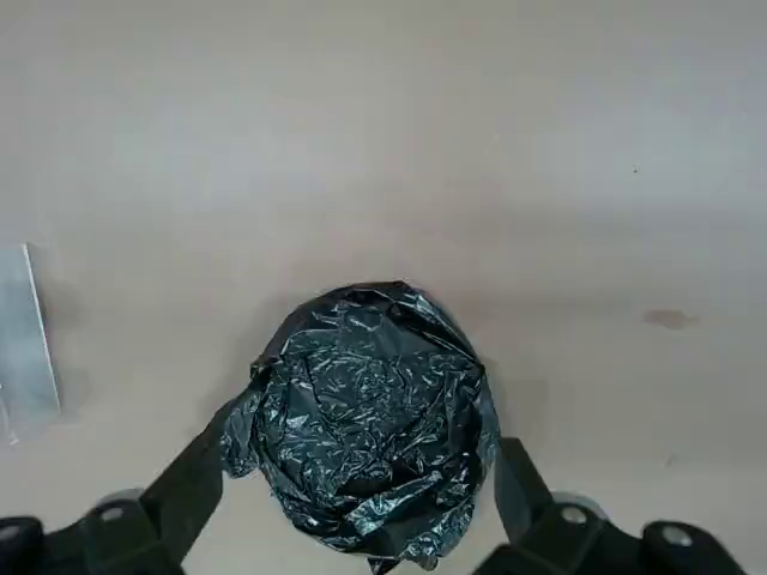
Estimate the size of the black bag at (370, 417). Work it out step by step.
True span ≈ 31.7 cm
Edges: (270, 344), (474, 494)
Apparent span = √((474 - 270)² + (494 - 344)²) = 253 px
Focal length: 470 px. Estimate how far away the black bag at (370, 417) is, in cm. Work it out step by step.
Distance = focal length × true span / apparent span = 470 × 31.7 / 253 = 58.9 cm
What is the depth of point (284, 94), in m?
0.533
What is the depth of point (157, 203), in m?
0.562
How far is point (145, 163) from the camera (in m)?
0.552
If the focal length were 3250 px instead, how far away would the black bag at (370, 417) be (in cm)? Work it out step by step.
Distance = focal length × true span / apparent span = 3250 × 31.7 / 253 = 407.2 cm
